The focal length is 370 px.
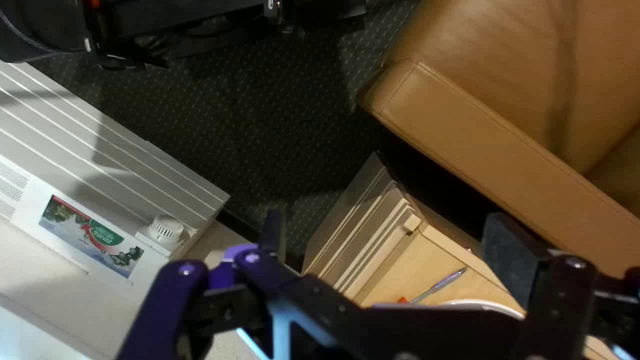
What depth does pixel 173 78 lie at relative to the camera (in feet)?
4.079

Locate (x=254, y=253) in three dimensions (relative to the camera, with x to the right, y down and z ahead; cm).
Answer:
(-2.1, 2.2, 11.5)

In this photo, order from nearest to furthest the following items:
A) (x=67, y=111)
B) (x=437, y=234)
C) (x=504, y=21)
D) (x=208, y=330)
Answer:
1. (x=208, y=330)
2. (x=437, y=234)
3. (x=504, y=21)
4. (x=67, y=111)

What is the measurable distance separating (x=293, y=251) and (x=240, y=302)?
128.8 centimetres

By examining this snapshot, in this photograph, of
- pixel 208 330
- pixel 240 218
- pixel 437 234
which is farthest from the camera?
pixel 240 218

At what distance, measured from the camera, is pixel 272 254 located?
0.119m

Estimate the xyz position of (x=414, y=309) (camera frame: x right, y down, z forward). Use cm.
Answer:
(2.5, 3.4, 9.8)

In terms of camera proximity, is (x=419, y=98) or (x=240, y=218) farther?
(x=240, y=218)

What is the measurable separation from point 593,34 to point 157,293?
0.872 meters

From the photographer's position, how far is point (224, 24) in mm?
1148

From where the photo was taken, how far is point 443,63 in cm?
71.8

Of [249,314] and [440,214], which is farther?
[440,214]

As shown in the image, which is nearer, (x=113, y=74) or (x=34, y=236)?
(x=34, y=236)

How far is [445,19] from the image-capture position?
706mm

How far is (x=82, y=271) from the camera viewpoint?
28.91 inches

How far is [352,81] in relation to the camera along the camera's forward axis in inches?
48.38

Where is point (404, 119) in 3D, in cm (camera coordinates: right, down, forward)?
(12.8, -9.6, 56.2)

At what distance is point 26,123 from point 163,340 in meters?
0.986

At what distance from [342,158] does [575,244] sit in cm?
80.5

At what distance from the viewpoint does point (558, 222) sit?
0.578 metres

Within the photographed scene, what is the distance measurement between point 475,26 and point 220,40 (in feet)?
2.562

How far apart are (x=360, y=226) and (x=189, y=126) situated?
782 millimetres

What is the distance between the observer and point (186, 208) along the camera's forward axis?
92.4cm
